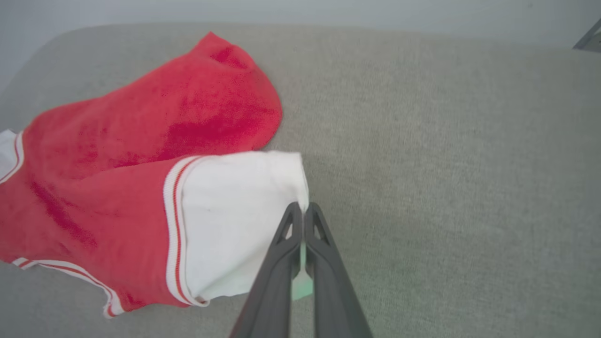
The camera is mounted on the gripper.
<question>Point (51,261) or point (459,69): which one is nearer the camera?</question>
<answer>point (51,261)</answer>
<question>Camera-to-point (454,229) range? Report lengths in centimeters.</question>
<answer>about 17.3cm</answer>
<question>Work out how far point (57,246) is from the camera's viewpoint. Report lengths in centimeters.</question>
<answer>about 19.0cm</answer>
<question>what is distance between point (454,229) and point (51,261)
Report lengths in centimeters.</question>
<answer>about 33.2cm</answer>
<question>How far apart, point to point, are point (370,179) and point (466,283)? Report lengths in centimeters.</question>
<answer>about 9.9cm</answer>
